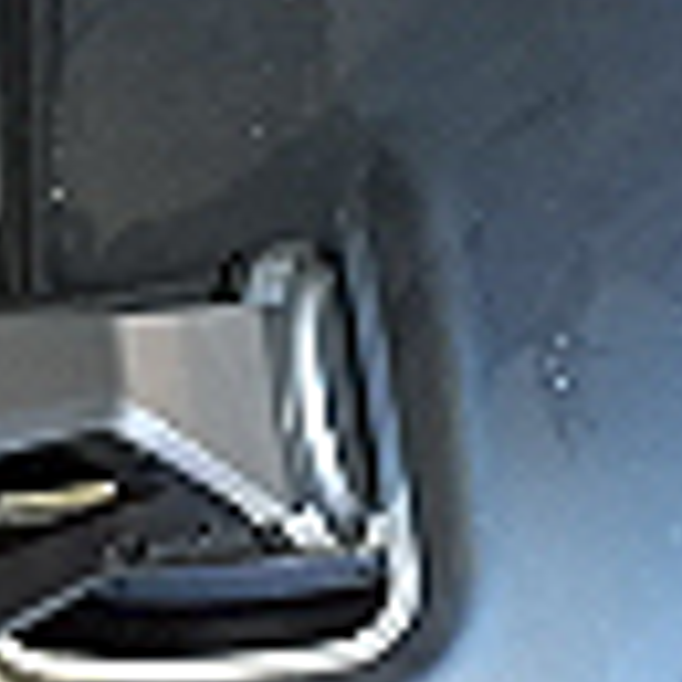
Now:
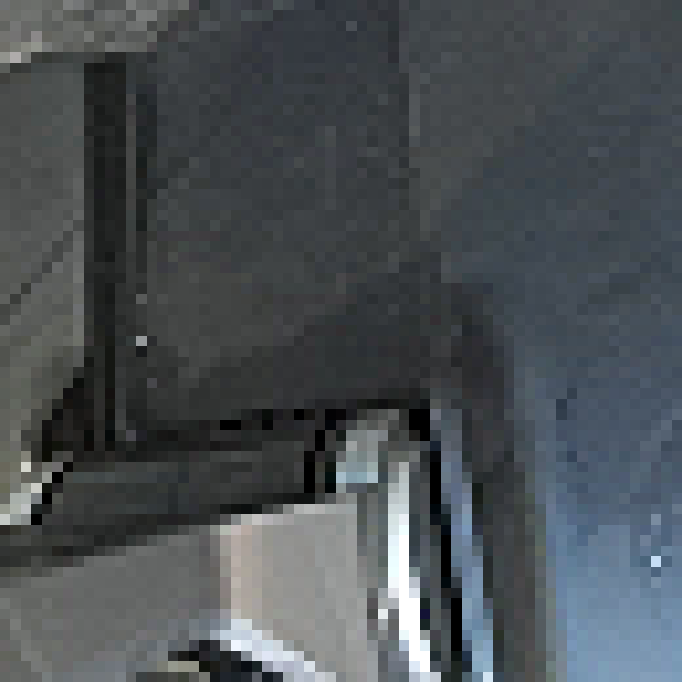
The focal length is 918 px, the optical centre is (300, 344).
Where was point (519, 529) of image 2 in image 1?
[431, 357]
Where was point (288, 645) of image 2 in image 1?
[190, 439]
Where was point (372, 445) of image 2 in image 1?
[278, 274]
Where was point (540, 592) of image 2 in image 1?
[452, 416]
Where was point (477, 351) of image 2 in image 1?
[390, 186]
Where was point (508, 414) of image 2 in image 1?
[421, 246]
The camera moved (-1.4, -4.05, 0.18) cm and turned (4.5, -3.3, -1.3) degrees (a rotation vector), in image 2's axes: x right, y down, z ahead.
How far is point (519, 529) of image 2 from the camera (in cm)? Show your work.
In image 1: (431, 357)
Lens distortion: small
Corrected for the turn = (431, 357) rotated by (-4.5, 3.3, 1.3) degrees = (485, 433)
Shift in y = 433 - 529 = -96 px
Pixels from centre = 433 - 344 = 89 px
Depth = (focal length * move down - pixels from centre * move ahead) / shift = (918 * (-4.05) - 89 * 0.18) / (-96) = (-3717.9 - 16.02) / (-96) = -3733.92 / (-96) = 38.9 cm
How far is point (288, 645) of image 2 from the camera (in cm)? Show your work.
In image 1: (190, 439)
Lens distortion: small
Corrected for the turn = (190, 439) rotated by (-4.5, 3.3, 1.3) degrees = (239, 510)
Shift in y = 510 - 645 = -135 px
Pixels from centre = 510 - 344 = 166 px
Depth = (focal length * move down - pixels from centre * move ahead) / shift = (918 * (-4.05) - 166 * 0.18) / (-135) = (-3717.9 - 29.88) / (-135) = -3747.78 / (-135) = 27.8 cm
